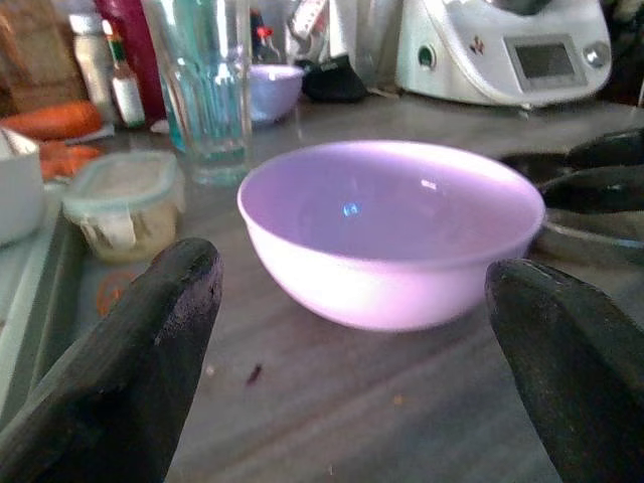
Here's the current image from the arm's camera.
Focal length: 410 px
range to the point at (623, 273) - 23.4 centimeters
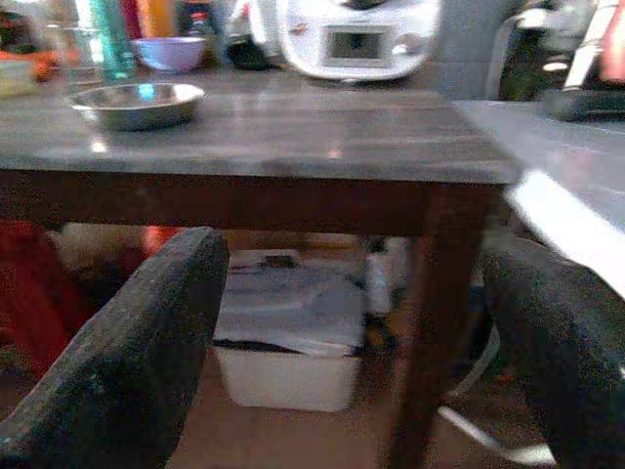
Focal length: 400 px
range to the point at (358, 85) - 71.6 centimeters
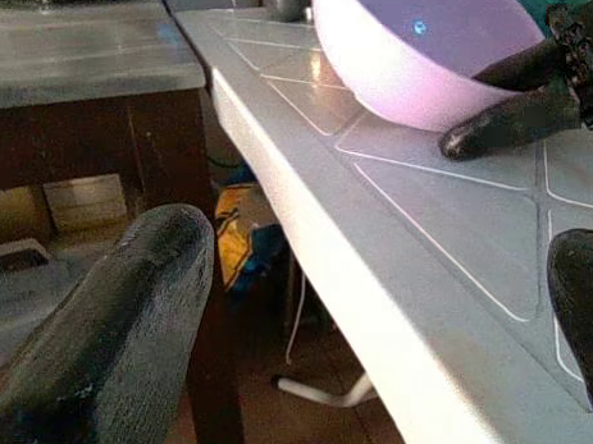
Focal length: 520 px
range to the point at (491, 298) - 16.9 centimeters
